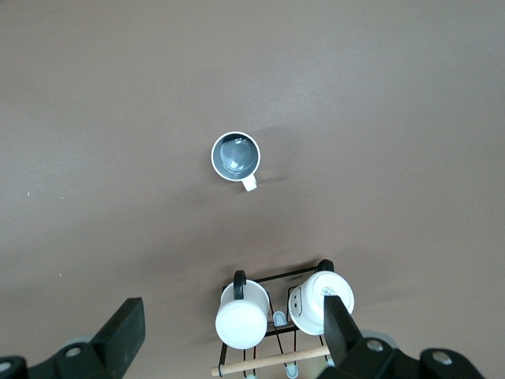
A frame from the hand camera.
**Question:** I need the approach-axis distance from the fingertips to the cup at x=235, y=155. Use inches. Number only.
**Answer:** 17.2

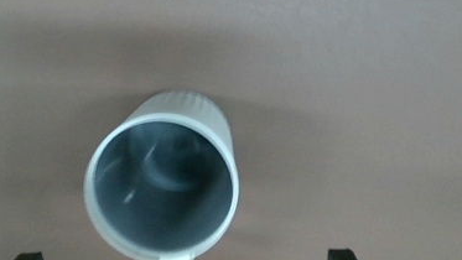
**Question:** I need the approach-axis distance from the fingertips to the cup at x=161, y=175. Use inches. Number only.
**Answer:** 6.9

